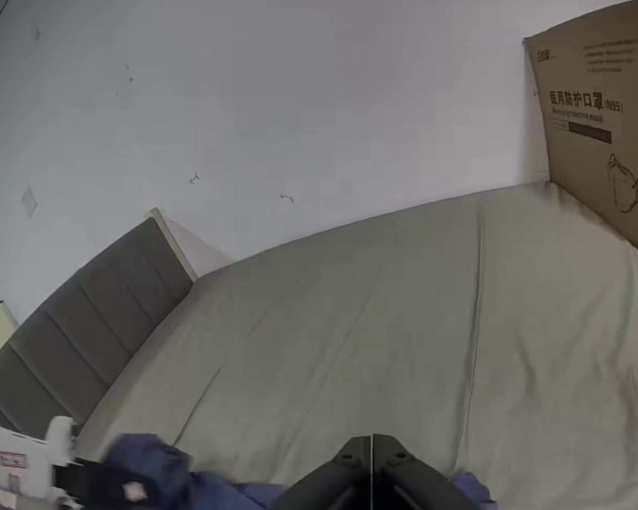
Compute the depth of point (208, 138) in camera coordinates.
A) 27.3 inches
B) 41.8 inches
B
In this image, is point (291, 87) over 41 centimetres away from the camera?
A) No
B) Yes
B
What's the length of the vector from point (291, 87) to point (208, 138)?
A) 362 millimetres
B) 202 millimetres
A
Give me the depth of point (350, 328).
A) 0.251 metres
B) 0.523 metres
B
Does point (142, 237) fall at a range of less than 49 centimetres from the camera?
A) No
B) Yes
A
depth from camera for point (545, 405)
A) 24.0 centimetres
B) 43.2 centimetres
A
